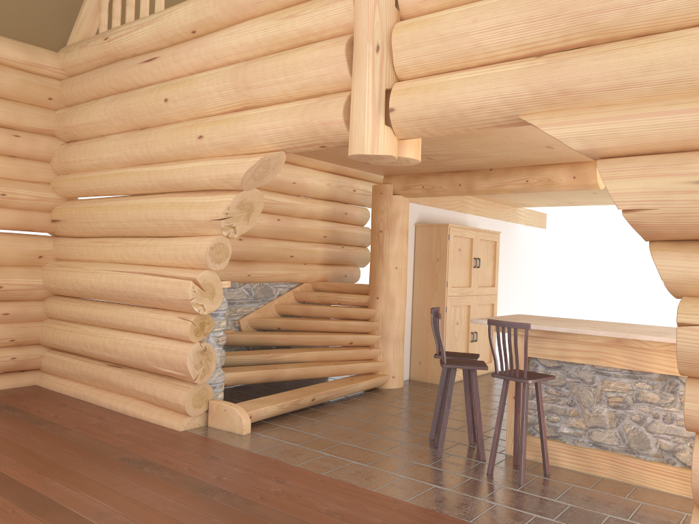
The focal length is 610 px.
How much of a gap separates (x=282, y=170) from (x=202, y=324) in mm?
3222

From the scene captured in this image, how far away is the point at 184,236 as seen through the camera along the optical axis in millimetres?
6530

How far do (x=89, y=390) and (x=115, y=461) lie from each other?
7.75ft

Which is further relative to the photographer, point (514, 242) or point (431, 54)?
point (514, 242)

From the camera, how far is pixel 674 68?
344 centimetres

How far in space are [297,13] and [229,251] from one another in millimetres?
2401

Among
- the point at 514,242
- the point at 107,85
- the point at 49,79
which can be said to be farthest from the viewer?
the point at 514,242

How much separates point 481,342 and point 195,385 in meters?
5.40

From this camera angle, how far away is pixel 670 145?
3.52m

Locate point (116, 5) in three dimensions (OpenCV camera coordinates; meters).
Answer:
(-2.88, -3.17, 7.48)

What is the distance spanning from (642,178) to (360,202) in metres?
6.96

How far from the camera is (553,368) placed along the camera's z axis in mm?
5539

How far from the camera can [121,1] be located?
807cm

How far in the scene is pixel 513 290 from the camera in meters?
12.4

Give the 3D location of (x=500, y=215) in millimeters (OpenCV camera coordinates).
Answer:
(2949, -899, 11807)

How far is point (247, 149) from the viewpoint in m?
5.74

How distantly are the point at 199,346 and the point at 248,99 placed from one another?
8.18 ft

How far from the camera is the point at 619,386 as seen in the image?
5.18m

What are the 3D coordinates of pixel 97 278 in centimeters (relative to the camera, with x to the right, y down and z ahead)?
(-292, 19, 701)

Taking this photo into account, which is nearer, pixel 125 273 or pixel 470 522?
pixel 470 522

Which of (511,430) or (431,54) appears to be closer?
(431,54)

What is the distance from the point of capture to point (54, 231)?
814 centimetres

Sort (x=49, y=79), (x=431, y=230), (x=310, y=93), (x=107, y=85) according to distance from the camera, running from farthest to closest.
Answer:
1. (x=431, y=230)
2. (x=49, y=79)
3. (x=107, y=85)
4. (x=310, y=93)
